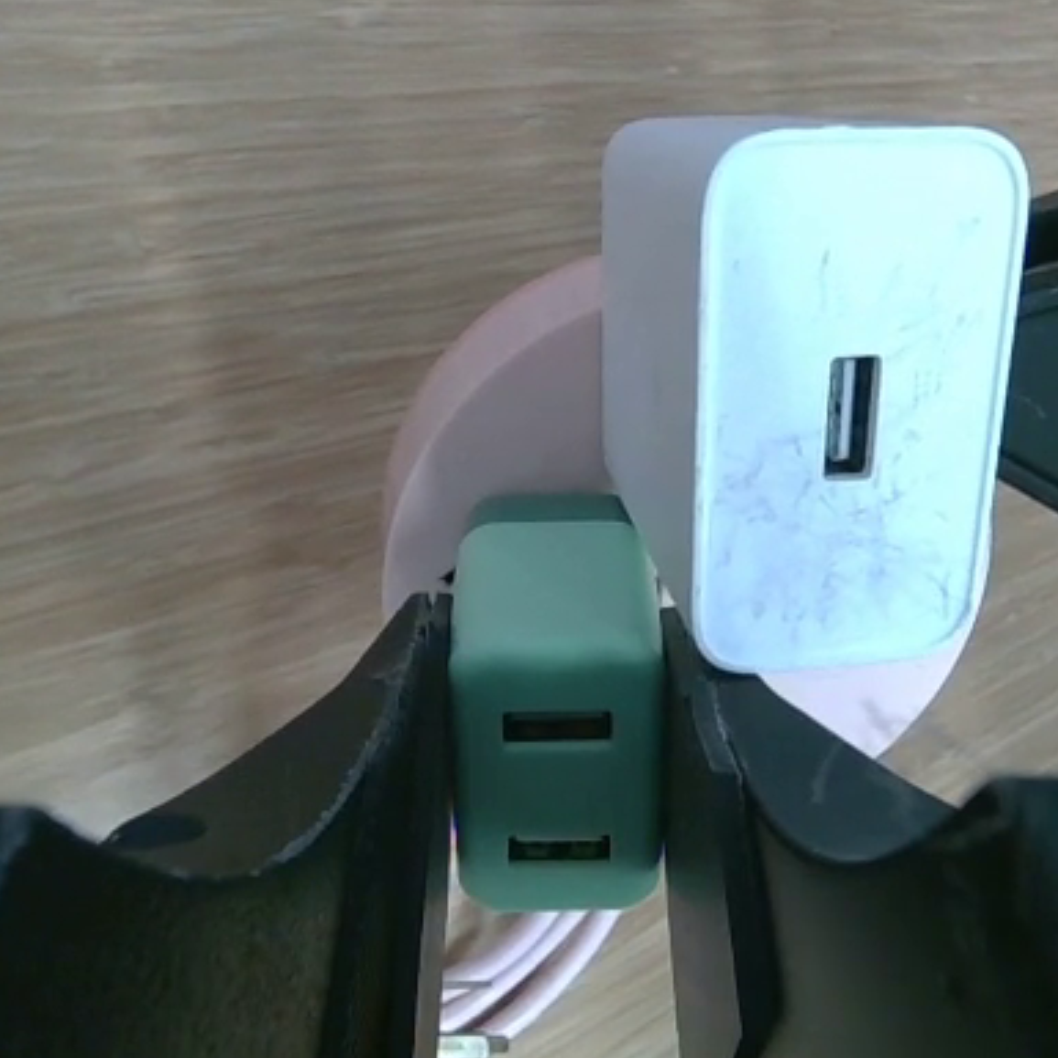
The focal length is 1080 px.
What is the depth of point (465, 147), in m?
0.293
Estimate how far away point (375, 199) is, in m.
0.278
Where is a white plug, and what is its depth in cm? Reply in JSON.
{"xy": [809, 278], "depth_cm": 9.8}
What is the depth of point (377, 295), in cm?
27.8
